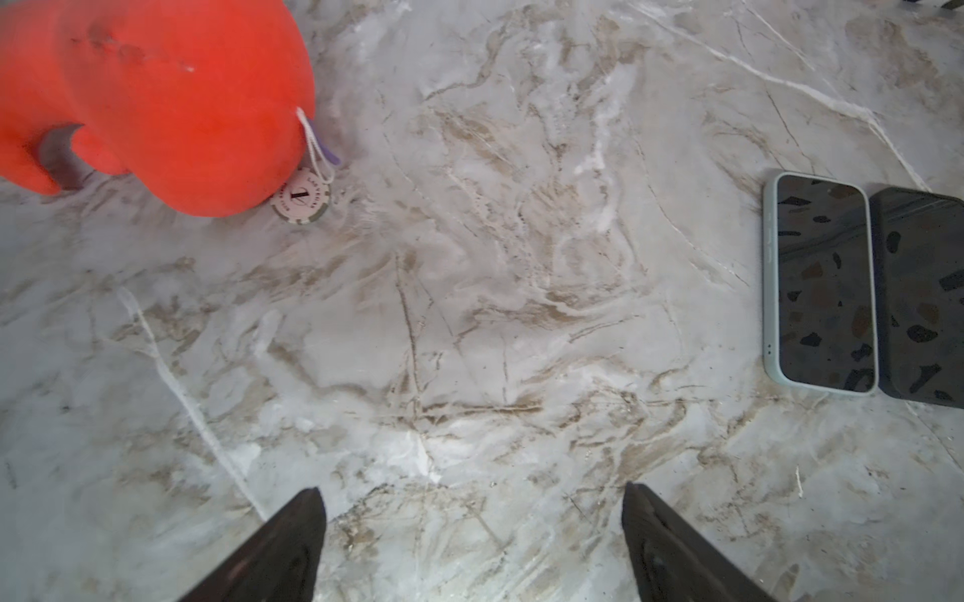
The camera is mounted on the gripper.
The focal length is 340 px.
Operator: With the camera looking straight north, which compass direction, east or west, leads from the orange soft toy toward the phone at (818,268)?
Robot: east
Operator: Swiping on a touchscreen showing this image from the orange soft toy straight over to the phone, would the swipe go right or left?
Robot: right
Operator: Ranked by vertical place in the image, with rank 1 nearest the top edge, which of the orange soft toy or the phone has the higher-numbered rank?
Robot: the phone
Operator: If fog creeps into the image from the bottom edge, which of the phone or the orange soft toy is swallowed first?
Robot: the phone
